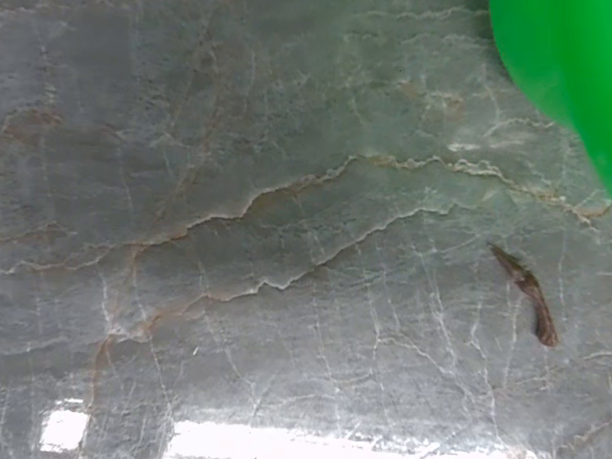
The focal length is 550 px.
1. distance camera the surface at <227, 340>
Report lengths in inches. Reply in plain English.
The camera is separated from the surface at <227, 340> by 5.9in.
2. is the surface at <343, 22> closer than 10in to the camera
Yes
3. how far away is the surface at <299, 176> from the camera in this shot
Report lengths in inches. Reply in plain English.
The depth at the surface at <299, 176> is 5.7in.
